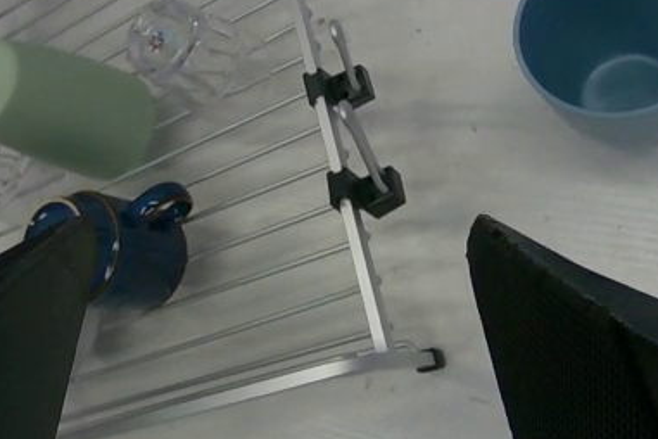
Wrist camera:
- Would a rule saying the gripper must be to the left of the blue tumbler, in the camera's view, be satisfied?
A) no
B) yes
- B) yes
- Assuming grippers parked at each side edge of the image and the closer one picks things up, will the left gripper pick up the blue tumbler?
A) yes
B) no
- B) no
